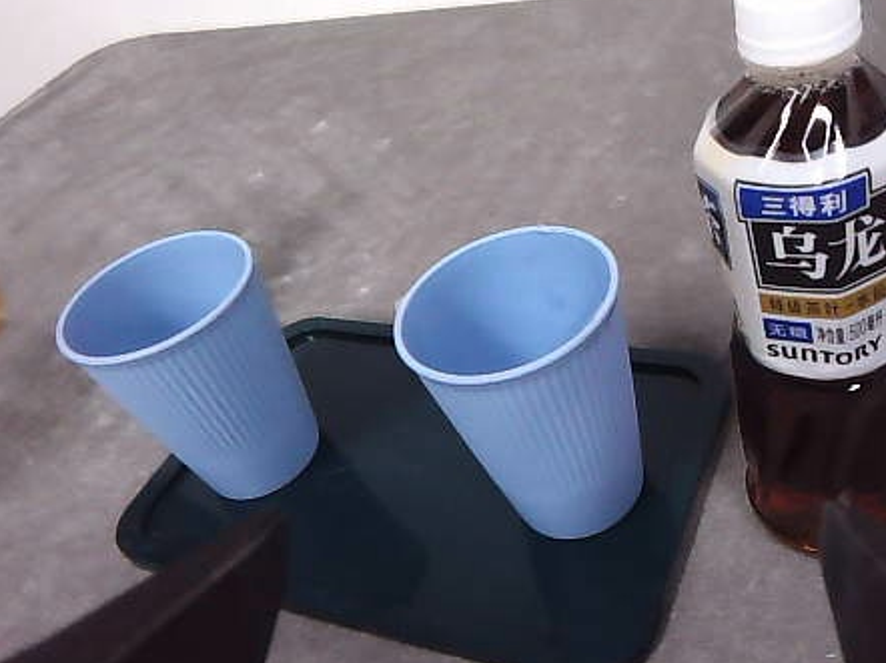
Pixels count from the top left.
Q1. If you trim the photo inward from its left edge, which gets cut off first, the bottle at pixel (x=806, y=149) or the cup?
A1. the cup

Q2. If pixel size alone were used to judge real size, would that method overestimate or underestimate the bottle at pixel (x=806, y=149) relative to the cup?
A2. overestimate

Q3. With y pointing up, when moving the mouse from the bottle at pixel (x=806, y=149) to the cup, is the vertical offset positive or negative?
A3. negative

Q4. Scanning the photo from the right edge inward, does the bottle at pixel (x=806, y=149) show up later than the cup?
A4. no

